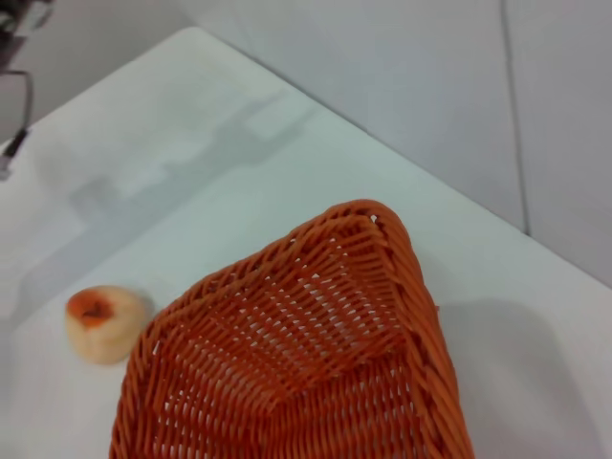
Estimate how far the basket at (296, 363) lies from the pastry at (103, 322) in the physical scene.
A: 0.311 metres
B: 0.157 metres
B: 0.157 metres
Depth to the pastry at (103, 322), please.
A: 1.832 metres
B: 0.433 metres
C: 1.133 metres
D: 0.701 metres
B: 0.433 metres
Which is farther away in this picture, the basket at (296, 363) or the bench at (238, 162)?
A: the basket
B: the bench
B: the bench
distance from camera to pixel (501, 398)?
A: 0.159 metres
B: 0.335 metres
B: 0.335 metres
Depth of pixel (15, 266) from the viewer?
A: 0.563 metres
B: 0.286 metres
A: 0.563 metres
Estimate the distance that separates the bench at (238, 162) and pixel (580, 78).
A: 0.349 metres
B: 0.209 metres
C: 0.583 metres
A: 0.349 metres
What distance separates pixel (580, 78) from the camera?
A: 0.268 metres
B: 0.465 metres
A: 0.268 metres
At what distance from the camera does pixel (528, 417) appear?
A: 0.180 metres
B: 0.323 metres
B: 0.323 metres
